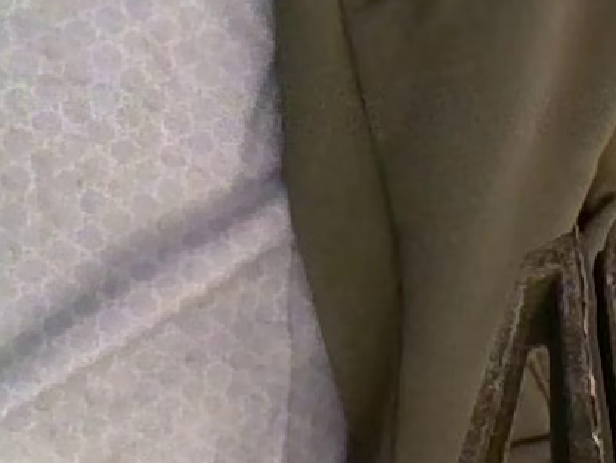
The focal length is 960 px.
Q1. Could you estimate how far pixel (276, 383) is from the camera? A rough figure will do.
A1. 29 cm.

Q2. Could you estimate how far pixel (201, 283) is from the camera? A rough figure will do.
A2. 26 cm.

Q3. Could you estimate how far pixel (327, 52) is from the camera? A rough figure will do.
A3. 25 cm.

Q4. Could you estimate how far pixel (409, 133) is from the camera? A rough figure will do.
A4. 25 cm.

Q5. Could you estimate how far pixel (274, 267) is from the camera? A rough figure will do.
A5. 28 cm.

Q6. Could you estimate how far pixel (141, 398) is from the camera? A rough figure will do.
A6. 27 cm.

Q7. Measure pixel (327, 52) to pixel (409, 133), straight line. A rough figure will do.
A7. 3 cm.

